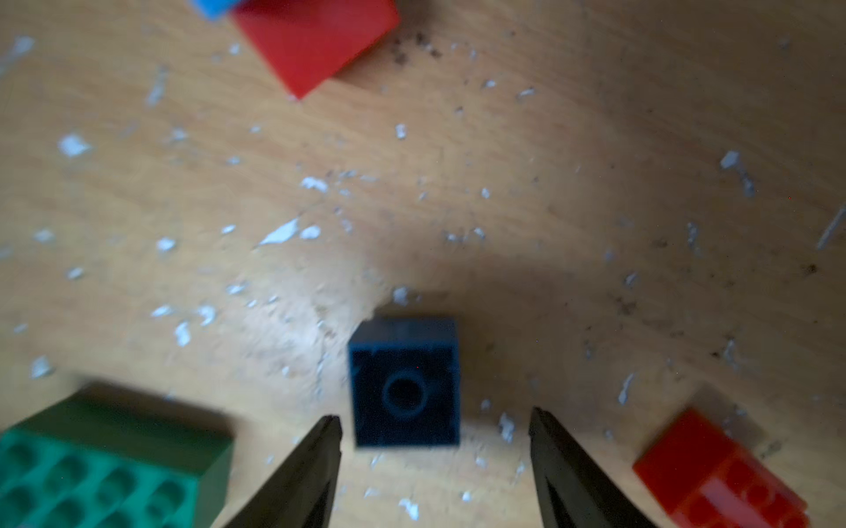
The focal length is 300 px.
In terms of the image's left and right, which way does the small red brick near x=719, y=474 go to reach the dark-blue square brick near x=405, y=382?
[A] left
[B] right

[A] left

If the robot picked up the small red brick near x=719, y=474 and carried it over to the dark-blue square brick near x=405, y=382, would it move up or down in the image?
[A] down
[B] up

[B] up

